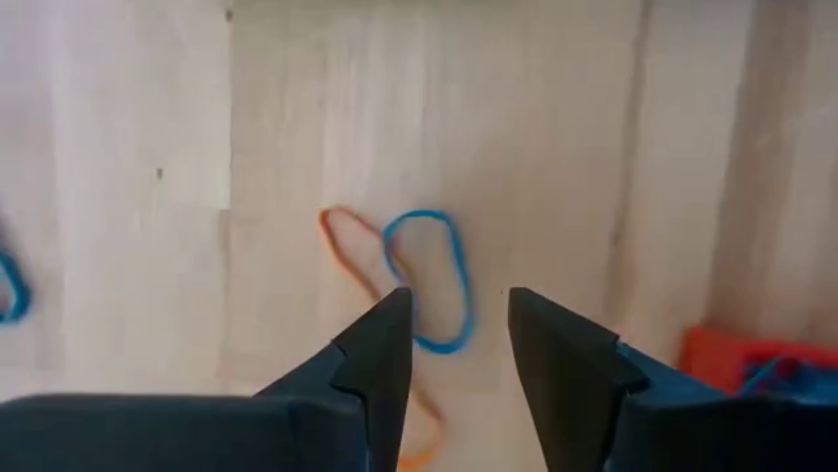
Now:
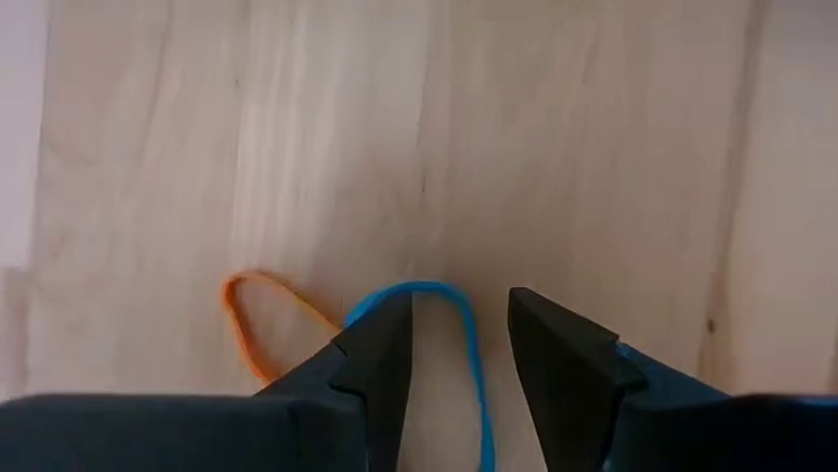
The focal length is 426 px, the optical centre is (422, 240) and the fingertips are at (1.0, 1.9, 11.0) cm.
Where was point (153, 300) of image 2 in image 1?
[286, 224]
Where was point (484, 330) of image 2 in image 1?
[466, 243]
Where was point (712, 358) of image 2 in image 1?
[618, 266]
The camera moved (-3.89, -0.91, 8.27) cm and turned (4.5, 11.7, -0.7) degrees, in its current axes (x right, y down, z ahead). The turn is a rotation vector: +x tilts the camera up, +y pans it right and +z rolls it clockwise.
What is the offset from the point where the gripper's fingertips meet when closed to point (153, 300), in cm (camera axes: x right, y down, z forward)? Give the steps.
Match in image 1: (286, 224)
Lens distortion: small
Without the rotation = (286, 224) rotated by (-4.5, -11.7, 0.7) degrees = (182, 255)
Parallax in y = 255 - 300 = -45 px
Pixels from centre = 255 - 240 = 15 px
Depth = (focal length * move down - pixels from centre * move ahead) / parallax = (426 * (-0.91) - 15 * 8.27) / (-45) = (-387.66 - 124.05) / (-45) = -511.71 / (-45) = 11.4 cm
Right of the camera = (x - centre x) * depth / focal length = (153 - 422) * 11.4 / 426 = -7.2 cm
Down from the camera = (y - centre y) * depth / focal length = (300 - 240) * 11.4 / 426 = 1.6 cm
Offset = (right, down, depth) - fingertips = (-7.2, 1.6, 11.4) - (1.0, 1.9, 11.0) = (-8.2, -0.3, 0.4) cm
Between the fingers? no
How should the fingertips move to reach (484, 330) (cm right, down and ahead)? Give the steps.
Match in image 1: (466, 243)
Lens distortion: small
Without the rotation = (466, 243) rotated by (-4.5, -11.7, 0.7) degrees = (378, 277)
Parallax in x = 378 - 484 = -106 px
Pixels from centre = 378 - 422 = -44 px
Depth = (focal length * move right - pixels from centre * move ahead) / parallax = (426 * (-3.89) - (-44) * 8.27) / (-106) = (-1657.14 - (-363.88)) / (-106) = -1293.26 / (-106) = 12.2 cm
Right of the camera = (x - centre x) * depth / focal length = (484 - 422) * 12.2 / 426 = 1.8 cm
Down from the camera = (y - centre y) * depth / focal length = (330 - 240) * 12.2 / 426 = 2.6 cm
Offset = (right, down, depth) - fingertips = (1.8, 2.6, 12.2) - (1.0, 1.9, 11.0) = (0.8, 0.7, 1.2) cm
Between the fingers? maybe
